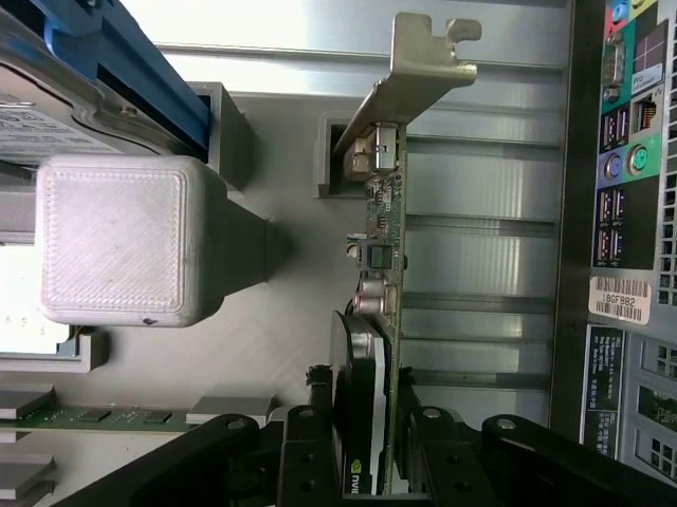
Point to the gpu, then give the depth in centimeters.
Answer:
[382, 233], 14.9 centimeters

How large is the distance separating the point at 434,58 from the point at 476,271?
5.67 inches

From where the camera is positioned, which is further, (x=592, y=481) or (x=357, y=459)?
(x=357, y=459)

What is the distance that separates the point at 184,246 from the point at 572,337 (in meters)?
0.194

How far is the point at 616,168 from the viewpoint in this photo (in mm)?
182

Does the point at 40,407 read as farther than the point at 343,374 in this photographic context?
Yes

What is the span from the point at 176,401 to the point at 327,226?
116mm

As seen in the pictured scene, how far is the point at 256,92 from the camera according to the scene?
0.688 ft

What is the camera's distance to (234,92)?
20.9cm

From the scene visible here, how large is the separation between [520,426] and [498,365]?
12.2cm

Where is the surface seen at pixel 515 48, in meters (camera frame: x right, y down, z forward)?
(0.091, -0.107, 0.209)

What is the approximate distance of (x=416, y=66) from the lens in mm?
87

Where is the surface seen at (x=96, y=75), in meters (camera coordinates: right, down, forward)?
(-0.055, -0.042, 0.094)

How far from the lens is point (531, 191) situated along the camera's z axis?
21.1 centimetres

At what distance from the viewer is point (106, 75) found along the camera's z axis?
0.096 metres

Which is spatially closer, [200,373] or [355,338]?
[355,338]

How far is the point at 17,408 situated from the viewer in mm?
183

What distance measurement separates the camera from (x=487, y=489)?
0.243 ft
